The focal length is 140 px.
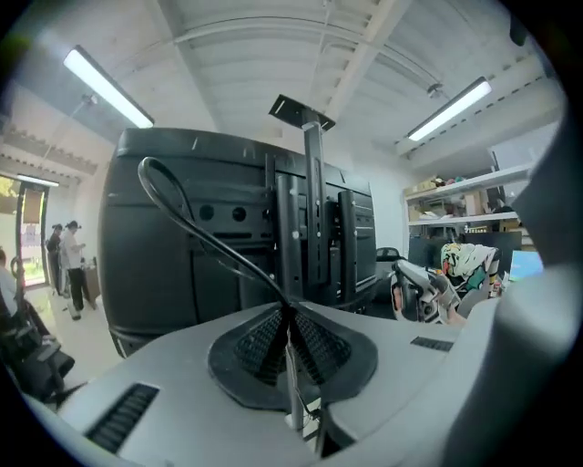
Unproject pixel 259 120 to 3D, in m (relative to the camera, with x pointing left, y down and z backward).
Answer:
(0.431, -1.588, -1.665)

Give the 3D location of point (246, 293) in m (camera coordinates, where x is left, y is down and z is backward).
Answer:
(0.115, 0.171, -0.343)

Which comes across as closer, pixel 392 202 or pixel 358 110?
pixel 358 110

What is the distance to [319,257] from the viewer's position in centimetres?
38.8

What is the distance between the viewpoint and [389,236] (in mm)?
1918

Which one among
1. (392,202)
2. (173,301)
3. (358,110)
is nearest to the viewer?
(173,301)

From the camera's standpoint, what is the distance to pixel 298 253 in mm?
303

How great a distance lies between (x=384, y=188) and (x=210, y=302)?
8.610 feet

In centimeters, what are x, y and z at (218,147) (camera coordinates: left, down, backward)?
(22.2, -26.0, -36.5)

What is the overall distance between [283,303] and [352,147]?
96.66 inches

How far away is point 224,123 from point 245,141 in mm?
1934

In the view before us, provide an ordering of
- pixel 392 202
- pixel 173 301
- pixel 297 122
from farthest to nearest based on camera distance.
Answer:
pixel 392 202 → pixel 297 122 → pixel 173 301

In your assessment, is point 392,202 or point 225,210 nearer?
point 225,210

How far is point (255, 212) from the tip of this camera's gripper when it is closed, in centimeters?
23.6

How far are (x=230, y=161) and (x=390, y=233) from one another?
2.407 meters

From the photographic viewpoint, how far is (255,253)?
357 millimetres

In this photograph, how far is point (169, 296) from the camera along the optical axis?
262 millimetres

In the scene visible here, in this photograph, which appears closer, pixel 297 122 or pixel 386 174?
pixel 297 122

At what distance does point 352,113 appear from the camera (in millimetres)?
1501

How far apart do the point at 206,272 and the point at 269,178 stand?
1.089 ft

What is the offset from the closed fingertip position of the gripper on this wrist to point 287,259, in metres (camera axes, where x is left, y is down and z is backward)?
(0.011, 0.011, -0.184)

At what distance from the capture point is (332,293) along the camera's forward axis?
482 millimetres

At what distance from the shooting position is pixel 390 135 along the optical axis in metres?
1.825

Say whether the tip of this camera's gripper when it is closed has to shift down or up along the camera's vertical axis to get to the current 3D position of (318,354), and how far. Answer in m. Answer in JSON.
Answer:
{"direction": "down", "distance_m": 0.023}

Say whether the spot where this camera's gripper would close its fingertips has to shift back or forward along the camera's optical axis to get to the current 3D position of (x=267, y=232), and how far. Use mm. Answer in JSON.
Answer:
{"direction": "forward", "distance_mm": 209}

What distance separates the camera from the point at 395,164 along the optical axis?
7.022 ft

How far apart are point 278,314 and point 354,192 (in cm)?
73.9
